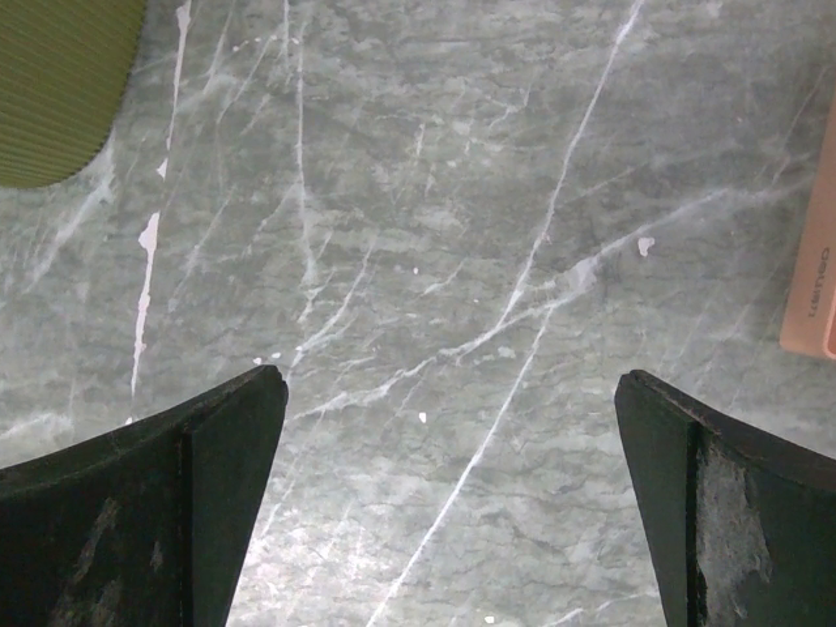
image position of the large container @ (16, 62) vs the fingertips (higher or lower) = higher
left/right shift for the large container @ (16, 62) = left 7.3 inches
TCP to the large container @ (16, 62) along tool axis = 5.8 inches
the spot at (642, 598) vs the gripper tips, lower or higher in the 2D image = lower
